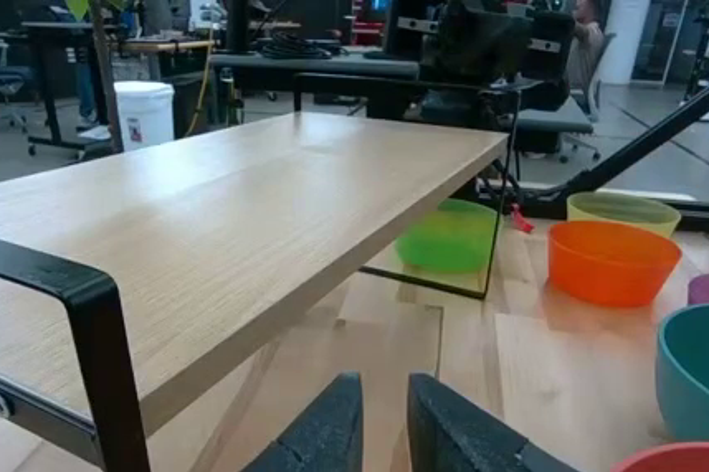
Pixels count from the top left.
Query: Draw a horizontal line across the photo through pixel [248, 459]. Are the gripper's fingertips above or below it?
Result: above
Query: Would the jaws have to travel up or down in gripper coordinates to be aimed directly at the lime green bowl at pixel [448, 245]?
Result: down
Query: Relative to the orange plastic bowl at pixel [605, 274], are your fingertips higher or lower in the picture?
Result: lower
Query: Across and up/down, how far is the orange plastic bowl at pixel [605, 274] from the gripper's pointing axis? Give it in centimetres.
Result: 22.6 cm right, 8.2 cm down
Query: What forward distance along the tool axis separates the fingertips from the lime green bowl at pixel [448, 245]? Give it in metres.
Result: ~0.422 m
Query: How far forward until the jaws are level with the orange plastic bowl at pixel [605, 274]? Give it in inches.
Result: ~14.0 in
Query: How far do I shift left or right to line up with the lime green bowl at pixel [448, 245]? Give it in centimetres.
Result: 9.9 cm right
